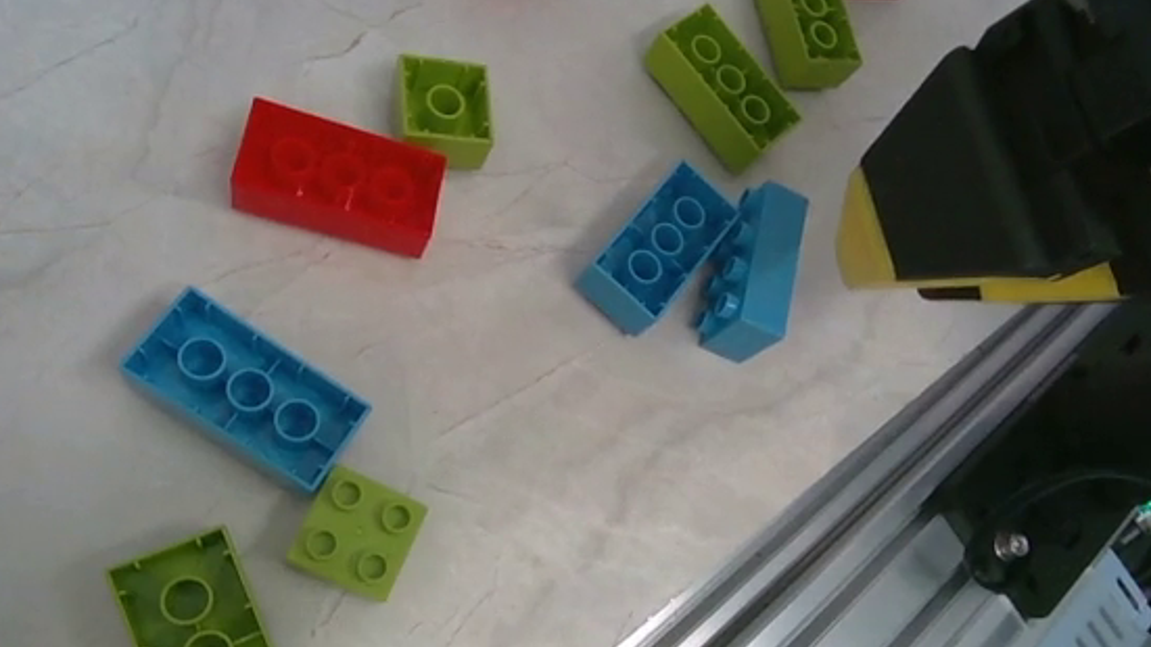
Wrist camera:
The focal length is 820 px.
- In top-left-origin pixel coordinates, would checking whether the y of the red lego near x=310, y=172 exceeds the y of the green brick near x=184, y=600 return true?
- No.
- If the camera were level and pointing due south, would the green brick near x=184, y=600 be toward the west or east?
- East.
